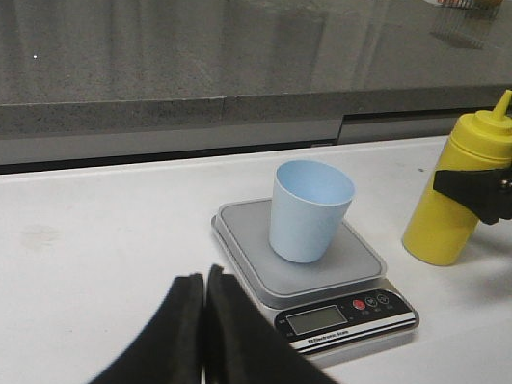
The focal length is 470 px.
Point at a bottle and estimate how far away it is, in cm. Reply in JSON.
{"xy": [440, 228], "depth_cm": 51.8}
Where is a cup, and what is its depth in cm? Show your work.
Position in the image: (313, 193)
Edges: (304, 262), (318, 161)
Span in the image = √((318 − 304)² + (262 − 161)²) = 102 px
Real span ≈ 10.1 cm
Depth = focal length × real span / span in the image = 470 × 10.1 / 102 = 46.5 cm
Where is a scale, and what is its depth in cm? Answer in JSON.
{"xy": [335, 307], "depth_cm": 44.9}
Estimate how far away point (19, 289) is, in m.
0.455
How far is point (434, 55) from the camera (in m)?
0.895
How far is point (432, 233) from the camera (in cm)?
52.6
